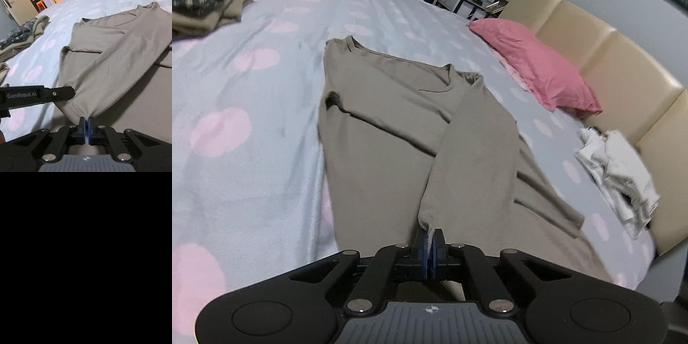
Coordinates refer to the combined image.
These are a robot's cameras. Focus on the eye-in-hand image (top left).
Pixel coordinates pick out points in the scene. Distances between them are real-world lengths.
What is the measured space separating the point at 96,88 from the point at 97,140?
0.389 feet

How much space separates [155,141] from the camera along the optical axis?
67 mm

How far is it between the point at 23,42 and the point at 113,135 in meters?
0.640

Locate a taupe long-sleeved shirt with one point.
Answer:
(149, 98)

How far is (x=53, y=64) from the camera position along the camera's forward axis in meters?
0.356

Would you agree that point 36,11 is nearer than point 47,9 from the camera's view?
No

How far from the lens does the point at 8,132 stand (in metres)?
0.268

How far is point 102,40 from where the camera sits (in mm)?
330

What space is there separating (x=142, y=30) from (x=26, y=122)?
14.31 inches

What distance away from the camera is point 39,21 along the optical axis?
651mm

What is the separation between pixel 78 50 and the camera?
342 mm

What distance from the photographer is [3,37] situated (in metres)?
1.616

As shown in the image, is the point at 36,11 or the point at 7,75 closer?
the point at 7,75

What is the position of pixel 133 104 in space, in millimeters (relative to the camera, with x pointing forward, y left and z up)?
(186, -74, -28)

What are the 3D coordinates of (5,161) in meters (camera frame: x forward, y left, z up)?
(0.046, 0.041, -0.037)

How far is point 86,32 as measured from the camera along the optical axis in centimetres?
39.3

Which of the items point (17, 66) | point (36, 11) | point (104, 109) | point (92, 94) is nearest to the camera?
point (104, 109)

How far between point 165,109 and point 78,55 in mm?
246
